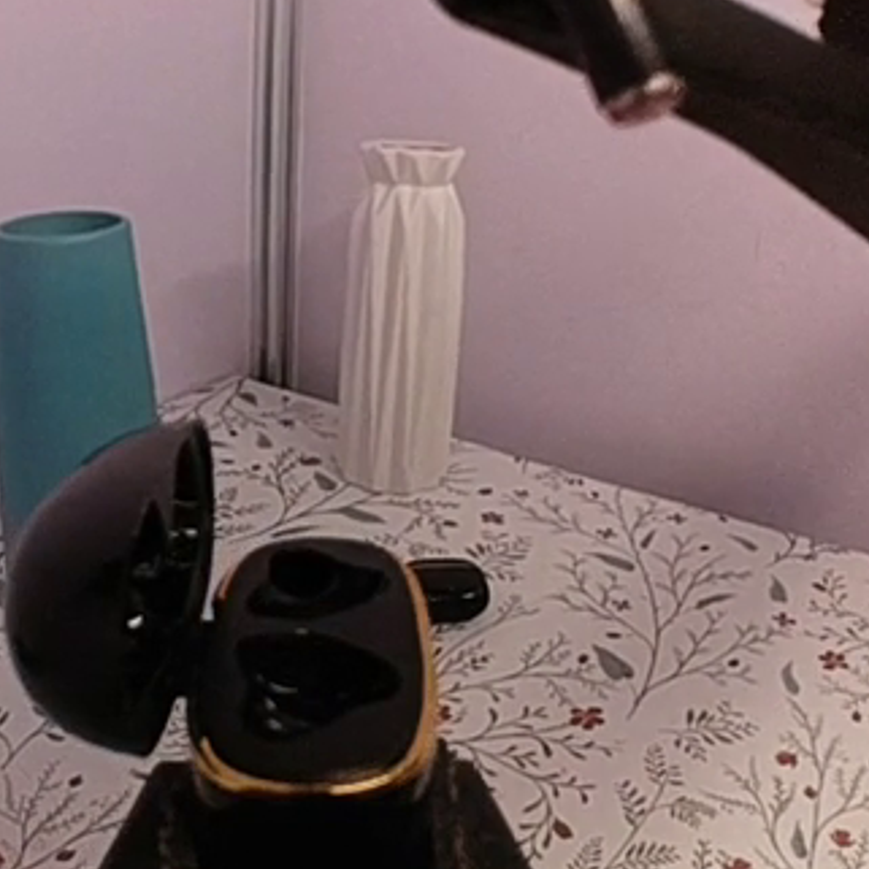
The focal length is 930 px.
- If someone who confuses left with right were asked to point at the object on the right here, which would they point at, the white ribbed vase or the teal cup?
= the teal cup
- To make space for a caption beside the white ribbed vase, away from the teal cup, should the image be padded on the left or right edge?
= right
